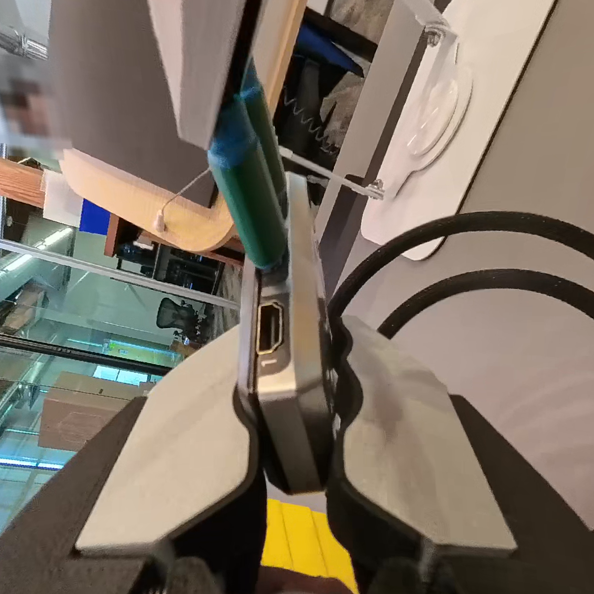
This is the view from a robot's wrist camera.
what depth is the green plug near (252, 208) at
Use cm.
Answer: Somewhere near 8.7 cm.
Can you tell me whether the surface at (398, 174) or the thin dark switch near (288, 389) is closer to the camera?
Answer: Pretty sure it's the thin dark switch near (288, 389).
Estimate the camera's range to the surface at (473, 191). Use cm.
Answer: It's roughly 30.8 cm from the lens.
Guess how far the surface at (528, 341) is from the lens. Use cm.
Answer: Depth: 22.1 cm.
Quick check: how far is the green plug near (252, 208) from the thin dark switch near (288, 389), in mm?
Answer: Estimated: 38 mm.
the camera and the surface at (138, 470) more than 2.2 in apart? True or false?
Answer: True
